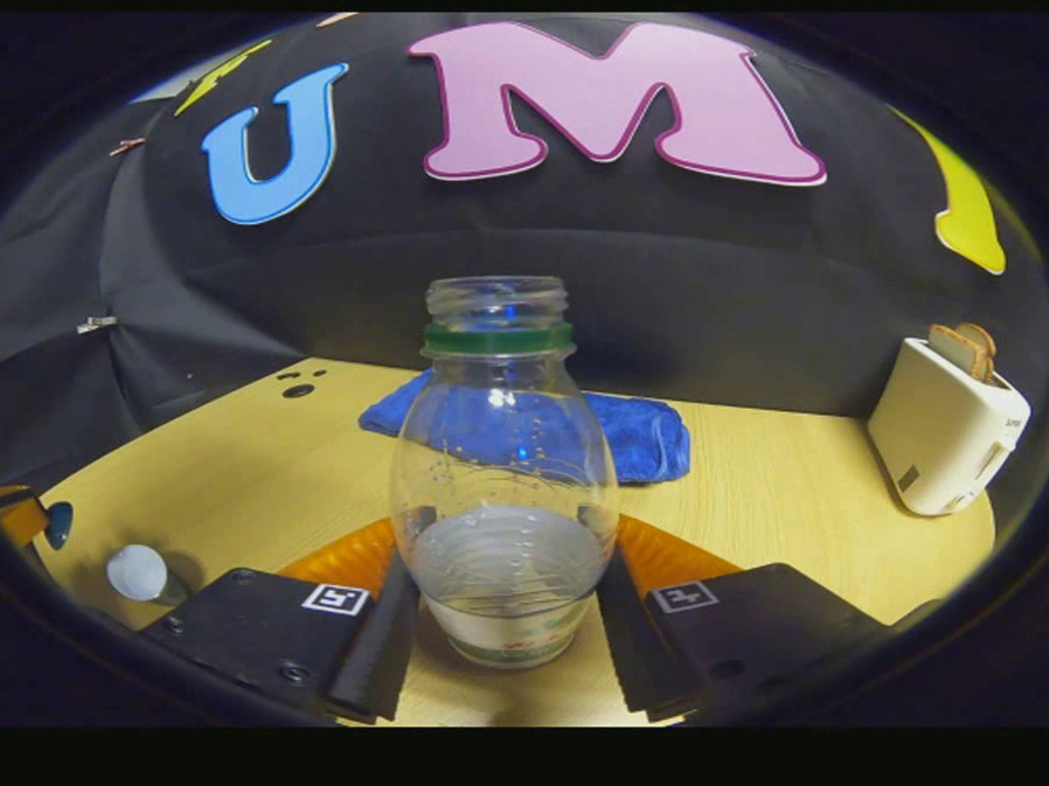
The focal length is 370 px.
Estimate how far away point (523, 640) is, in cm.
10.1
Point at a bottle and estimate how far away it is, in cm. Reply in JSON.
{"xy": [500, 479], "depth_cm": 8.9}
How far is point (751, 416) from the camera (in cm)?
37.0
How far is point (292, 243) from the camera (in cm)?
43.6
